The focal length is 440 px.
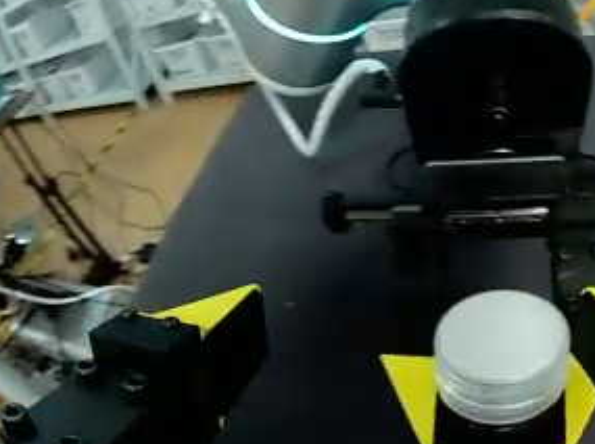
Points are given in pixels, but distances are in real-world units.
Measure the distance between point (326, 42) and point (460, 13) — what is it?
192 millimetres

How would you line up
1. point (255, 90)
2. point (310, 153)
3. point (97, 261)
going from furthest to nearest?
1. point (97, 261)
2. point (255, 90)
3. point (310, 153)

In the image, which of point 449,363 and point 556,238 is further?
point 556,238

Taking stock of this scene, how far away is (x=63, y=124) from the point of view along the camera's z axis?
9.247ft

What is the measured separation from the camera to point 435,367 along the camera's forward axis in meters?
0.121

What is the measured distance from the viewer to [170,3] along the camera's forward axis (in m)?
1.891

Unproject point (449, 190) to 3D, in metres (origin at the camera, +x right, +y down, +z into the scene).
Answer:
(0.059, -0.012, 0.164)

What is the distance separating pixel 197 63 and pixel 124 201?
0.761 metres

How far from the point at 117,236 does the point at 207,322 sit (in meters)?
1.790

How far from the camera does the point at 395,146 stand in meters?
0.470

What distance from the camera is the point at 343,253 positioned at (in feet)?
1.309

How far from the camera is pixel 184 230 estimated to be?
19.54 inches

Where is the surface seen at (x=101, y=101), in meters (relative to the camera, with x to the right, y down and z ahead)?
(-1.301, -0.688, 2.563)

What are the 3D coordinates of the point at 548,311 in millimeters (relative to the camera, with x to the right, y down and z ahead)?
(70, 29, 112)

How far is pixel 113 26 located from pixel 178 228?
219.2 centimetres

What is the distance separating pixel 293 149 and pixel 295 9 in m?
0.262

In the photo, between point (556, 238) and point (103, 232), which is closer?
point (556, 238)

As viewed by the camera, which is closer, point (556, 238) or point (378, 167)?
point (556, 238)

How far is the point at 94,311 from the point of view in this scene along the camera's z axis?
1040 millimetres

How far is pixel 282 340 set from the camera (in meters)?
0.359

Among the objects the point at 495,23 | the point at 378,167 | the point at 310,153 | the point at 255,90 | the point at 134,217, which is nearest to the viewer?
the point at 495,23

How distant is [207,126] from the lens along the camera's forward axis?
2.059 m

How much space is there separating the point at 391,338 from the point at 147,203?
165.8 centimetres
